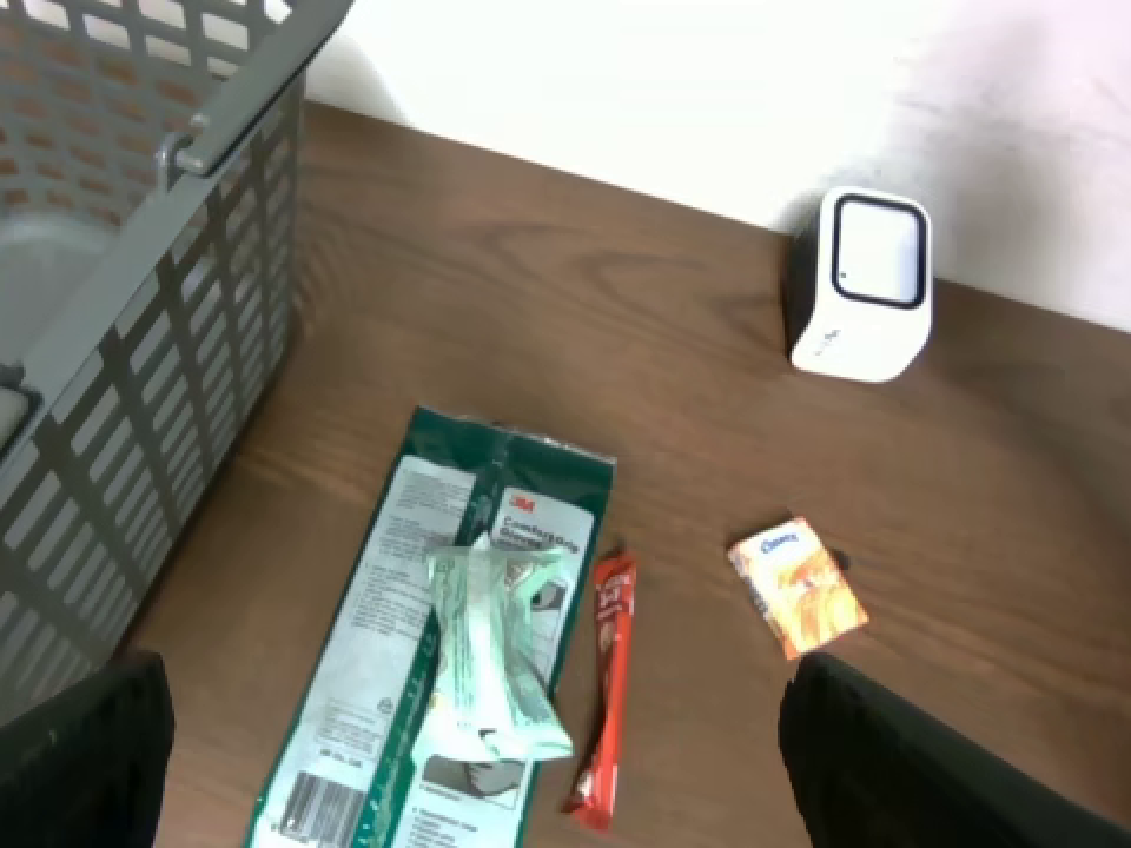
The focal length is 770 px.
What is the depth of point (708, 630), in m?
0.48
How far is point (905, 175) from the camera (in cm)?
59.2
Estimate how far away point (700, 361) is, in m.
0.58
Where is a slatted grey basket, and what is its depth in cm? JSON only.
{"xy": [8, 163], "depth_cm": 49.9}
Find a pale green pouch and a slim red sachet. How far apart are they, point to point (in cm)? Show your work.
Pale green pouch: at (491, 717), depth ≈ 39.0 cm
Slim red sachet: at (590, 804), depth ≈ 40.0 cm
Gap in the image plane ≈ 7.2 cm
Depth gap = 40.0 − 39.0 = 1.0 cm
Distance = √(gap in the image plane² + depth gap²) = √(7.2² + 1.0²) = 7.3 cm
